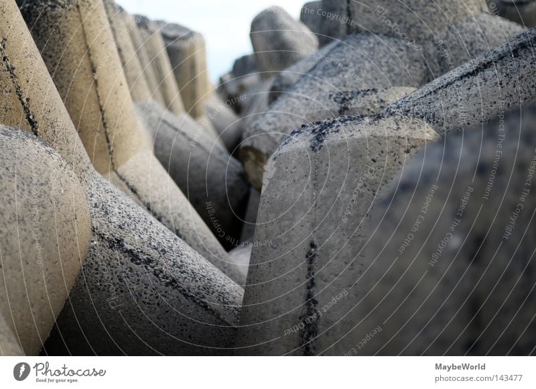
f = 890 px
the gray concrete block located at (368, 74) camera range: 473 cm.
